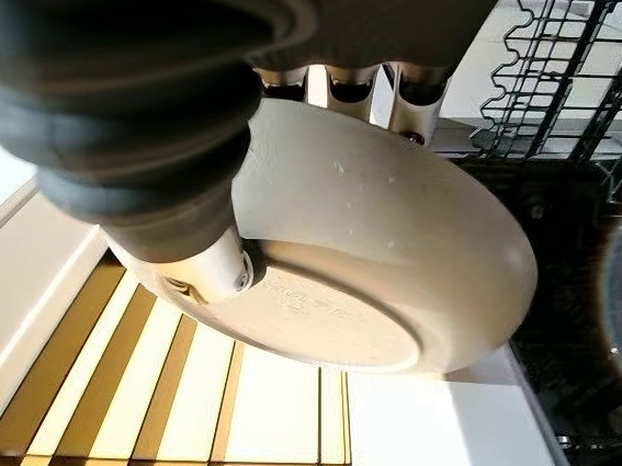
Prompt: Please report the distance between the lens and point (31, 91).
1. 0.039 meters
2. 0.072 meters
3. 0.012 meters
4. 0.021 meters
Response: 1

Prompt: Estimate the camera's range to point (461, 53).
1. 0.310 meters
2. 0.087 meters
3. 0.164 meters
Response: 2

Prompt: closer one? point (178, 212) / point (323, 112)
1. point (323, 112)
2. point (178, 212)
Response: 2

